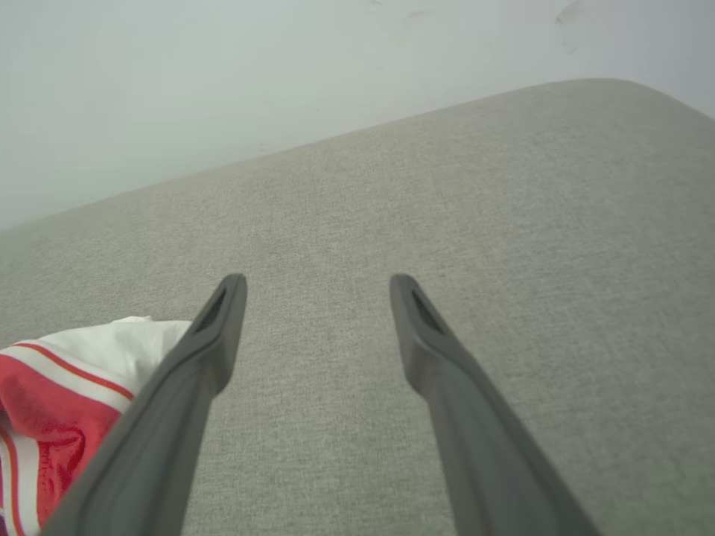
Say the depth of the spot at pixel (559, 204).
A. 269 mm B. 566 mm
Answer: A.
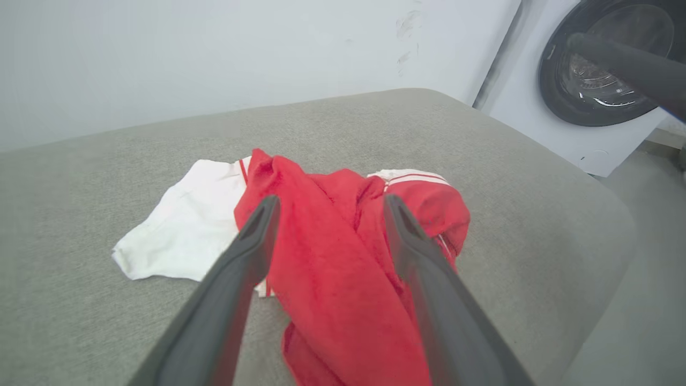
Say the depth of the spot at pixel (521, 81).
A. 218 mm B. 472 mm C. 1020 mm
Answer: C.
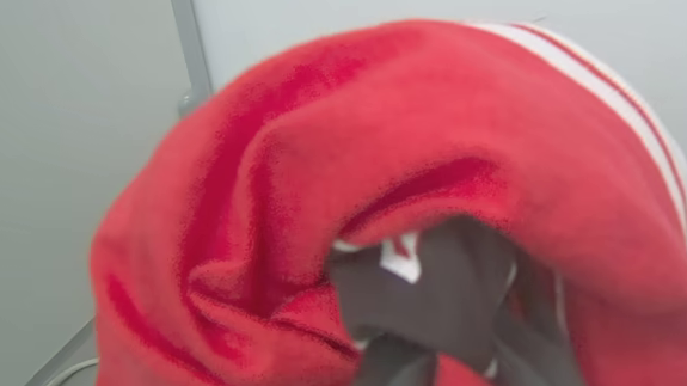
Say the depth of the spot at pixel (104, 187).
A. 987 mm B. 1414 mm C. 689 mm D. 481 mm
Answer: C.
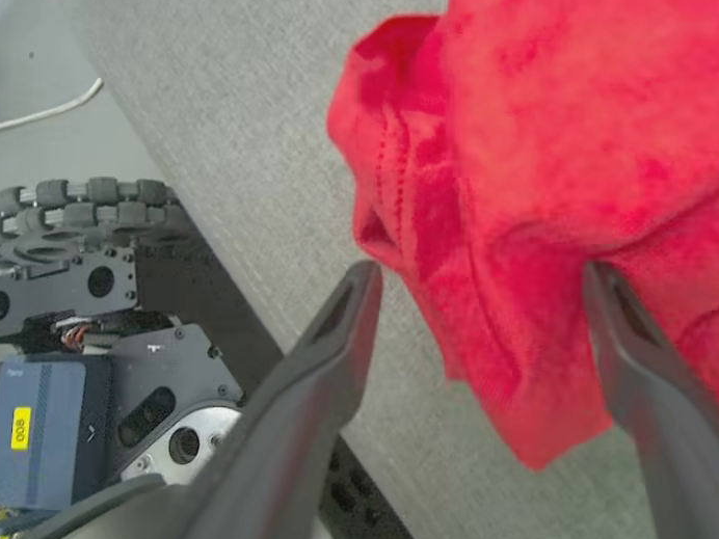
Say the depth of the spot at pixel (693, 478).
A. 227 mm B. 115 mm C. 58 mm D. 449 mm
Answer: C.
